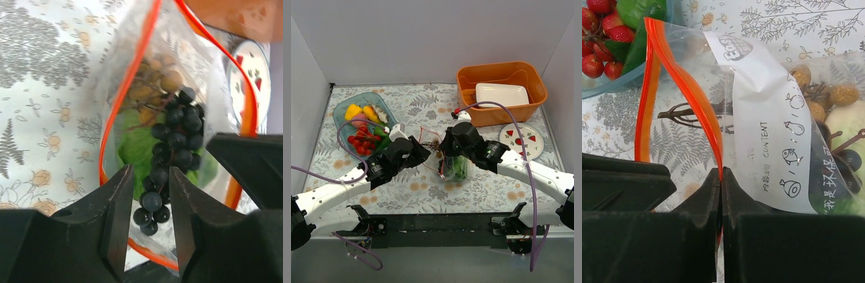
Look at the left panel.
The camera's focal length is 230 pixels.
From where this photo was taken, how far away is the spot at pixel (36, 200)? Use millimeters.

260 millimeters

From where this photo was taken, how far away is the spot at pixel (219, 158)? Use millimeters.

162 millimeters

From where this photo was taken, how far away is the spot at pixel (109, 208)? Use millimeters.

81 millimeters

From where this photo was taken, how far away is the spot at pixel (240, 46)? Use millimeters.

493 millimeters

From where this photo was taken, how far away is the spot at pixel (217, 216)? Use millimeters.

69 millimeters

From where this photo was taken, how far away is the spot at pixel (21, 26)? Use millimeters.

243 millimeters

